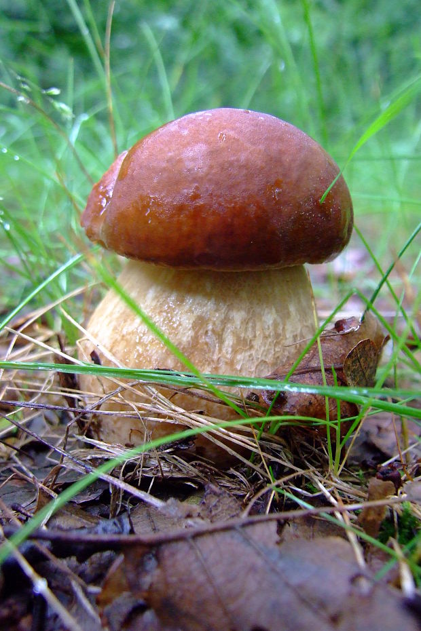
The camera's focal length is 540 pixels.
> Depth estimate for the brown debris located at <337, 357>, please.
That's 17 centimeters.
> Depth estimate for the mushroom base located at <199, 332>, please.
That's 17 centimeters.
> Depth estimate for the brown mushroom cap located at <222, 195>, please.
That's 15 centimeters.
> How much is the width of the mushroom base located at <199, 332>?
8 centimeters wide.
